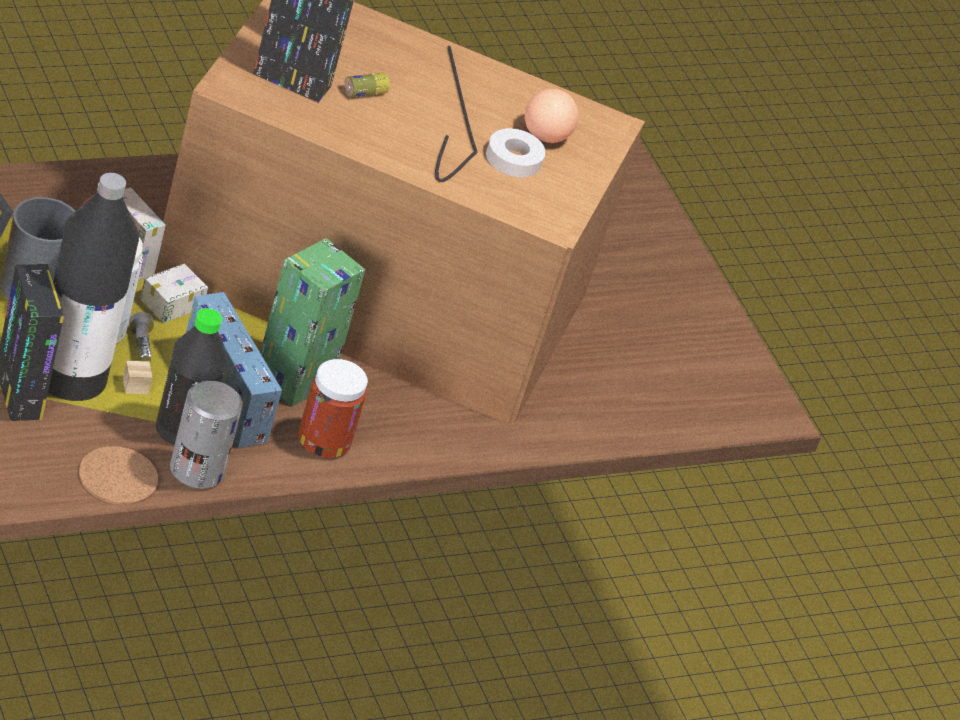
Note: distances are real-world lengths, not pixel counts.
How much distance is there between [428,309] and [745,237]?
76.71 inches

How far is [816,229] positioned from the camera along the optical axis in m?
6.047

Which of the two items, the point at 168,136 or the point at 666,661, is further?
the point at 168,136

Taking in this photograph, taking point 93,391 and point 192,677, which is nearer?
point 93,391

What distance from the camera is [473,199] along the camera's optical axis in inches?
158.10

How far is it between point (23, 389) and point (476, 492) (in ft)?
4.887

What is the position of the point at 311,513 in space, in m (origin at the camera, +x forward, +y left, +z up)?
(5.196, 0.262, -0.239)

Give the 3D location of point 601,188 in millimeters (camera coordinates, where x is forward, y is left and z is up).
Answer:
(4091, -149, 210)

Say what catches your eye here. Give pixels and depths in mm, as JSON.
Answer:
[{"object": "battery", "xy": [366, 84], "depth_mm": 4097}, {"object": "ball", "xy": [551, 115], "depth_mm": 4088}]

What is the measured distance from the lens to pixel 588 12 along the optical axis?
251.27 inches

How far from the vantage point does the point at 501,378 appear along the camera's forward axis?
162.92 inches

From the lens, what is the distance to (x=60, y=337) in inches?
156.03

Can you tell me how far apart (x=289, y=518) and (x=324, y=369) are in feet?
3.937

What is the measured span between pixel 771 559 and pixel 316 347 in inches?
59.38

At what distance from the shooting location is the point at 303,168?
13.290 feet

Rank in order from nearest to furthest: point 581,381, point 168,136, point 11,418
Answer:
point 11,418
point 581,381
point 168,136

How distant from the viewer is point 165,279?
417.0 centimetres

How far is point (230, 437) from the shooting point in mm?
3920
